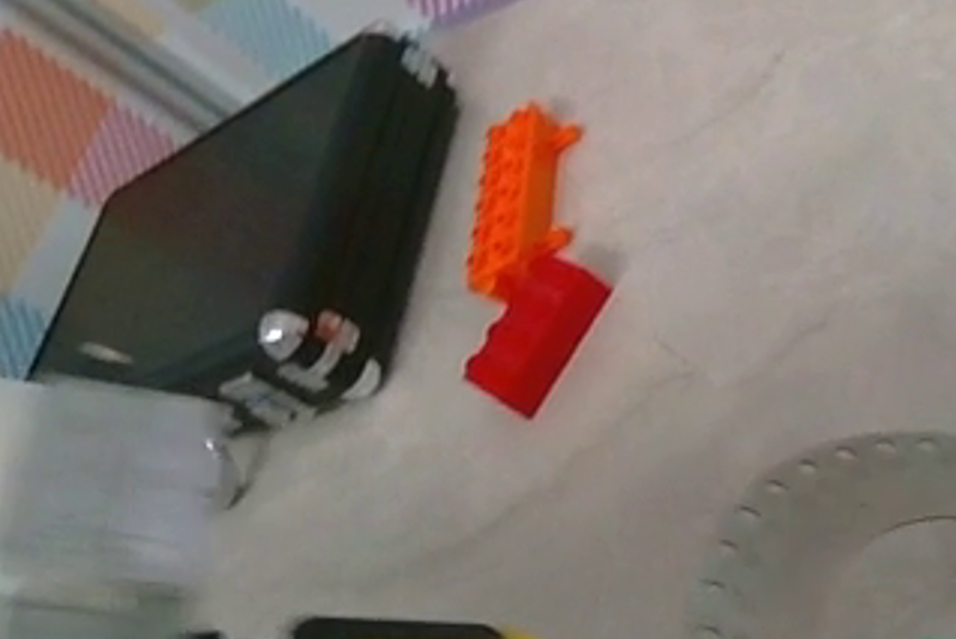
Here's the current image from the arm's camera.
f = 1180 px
**Question:** Check whether the red block measures more than 5.1 centimetres from side to side. Answer in JSON.
**Answer:** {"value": false}

**Question:** Nearer to camera: the red block, or the black case at (x=247, y=271)? Answer in JSON.
**Answer:** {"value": "red block"}

**Question:** What is the longest dimension of the red block, in cm? Round it. Answer in JSON.
**Answer:** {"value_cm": 6}

**Question:** At what distance from the camera does the orange toy at (x=513, y=232) appear, in cm? Round it. Answer in JSON.
**Answer:** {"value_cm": 52}

